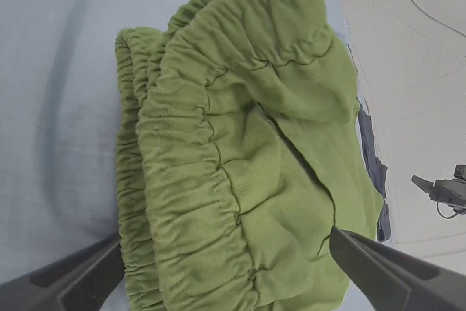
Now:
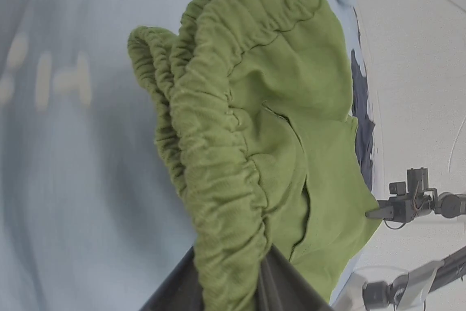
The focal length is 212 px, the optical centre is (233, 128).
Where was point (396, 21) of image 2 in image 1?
[391, 52]
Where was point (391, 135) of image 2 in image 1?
[400, 170]
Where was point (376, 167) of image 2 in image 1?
[389, 205]
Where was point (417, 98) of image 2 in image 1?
[422, 129]
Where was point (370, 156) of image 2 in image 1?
[385, 201]
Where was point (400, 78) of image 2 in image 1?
[402, 110]
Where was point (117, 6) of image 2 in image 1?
[89, 150]
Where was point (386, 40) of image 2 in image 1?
[383, 73]
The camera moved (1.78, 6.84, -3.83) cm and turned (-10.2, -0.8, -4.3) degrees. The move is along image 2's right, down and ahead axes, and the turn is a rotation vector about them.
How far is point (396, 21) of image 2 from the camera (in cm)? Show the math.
Same point in image 1: (391, 52)
Lens distortion: too large to triangulate
Depth: about 81.0 cm
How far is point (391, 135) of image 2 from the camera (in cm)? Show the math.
Same point in image 1: (400, 170)
Lens distortion: too large to triangulate
Depth: about 81.5 cm
